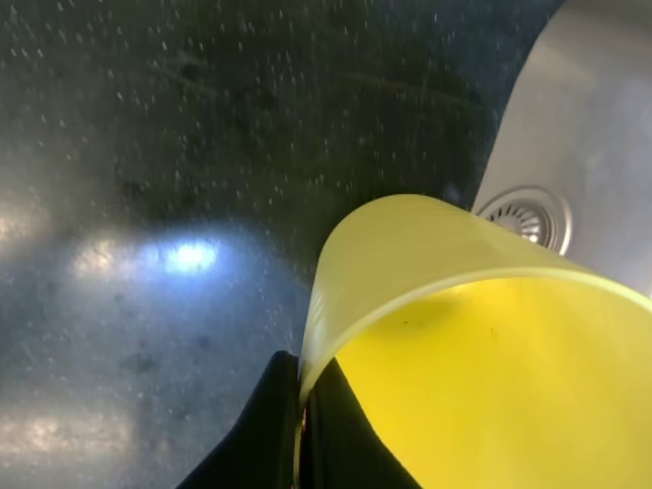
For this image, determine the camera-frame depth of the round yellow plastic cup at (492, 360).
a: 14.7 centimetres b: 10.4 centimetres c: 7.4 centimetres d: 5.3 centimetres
a

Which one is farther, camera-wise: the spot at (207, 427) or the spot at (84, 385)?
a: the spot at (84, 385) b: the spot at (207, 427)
b

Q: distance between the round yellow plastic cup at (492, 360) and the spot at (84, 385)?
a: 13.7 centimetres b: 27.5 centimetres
a

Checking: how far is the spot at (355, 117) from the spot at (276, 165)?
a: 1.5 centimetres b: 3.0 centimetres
b

